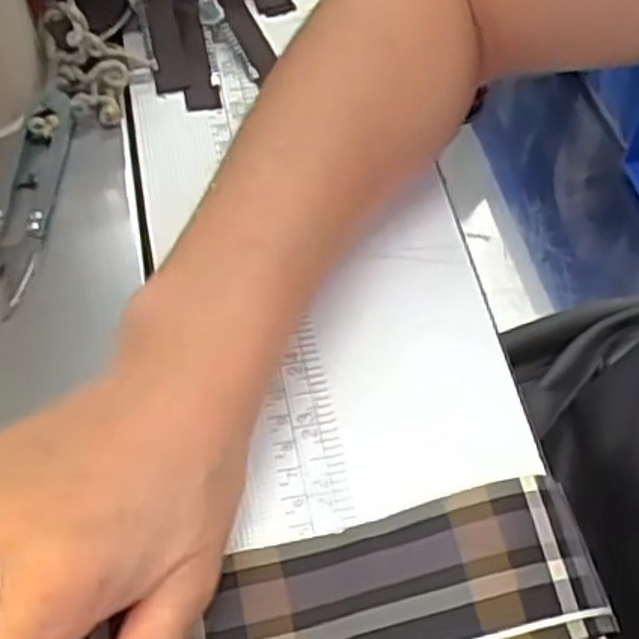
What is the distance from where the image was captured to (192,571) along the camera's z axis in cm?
23.2

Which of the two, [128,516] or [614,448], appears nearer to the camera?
[128,516]

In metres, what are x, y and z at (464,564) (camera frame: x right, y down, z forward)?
(0.044, 0.075, 0.250)

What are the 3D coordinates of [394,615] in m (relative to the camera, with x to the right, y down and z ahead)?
(0.022, 0.089, 0.244)

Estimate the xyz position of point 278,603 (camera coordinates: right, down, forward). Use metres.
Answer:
(-0.013, 0.087, 0.252)

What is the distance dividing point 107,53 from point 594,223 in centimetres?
44.7

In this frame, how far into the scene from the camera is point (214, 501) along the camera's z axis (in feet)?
0.785

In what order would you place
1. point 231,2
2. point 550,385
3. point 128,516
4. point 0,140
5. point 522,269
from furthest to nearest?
point 522,269, point 550,385, point 231,2, point 0,140, point 128,516

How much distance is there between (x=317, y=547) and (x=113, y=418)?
0.248 feet

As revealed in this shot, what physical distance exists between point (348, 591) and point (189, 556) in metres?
0.052

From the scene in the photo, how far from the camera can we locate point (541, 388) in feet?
1.568

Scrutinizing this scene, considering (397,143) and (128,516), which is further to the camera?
(397,143)

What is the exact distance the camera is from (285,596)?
0.253 m

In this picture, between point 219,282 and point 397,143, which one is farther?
point 397,143

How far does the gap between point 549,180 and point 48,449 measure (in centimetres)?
55.3

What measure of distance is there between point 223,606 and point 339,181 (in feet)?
0.482

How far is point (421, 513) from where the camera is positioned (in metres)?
0.262

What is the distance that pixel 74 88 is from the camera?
0.363 m

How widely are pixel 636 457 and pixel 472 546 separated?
3.29 inches

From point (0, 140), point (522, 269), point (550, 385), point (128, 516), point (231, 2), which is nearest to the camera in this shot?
point (128, 516)

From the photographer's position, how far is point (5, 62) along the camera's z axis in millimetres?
343

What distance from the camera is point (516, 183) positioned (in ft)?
2.280

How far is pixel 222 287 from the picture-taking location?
0.263 metres
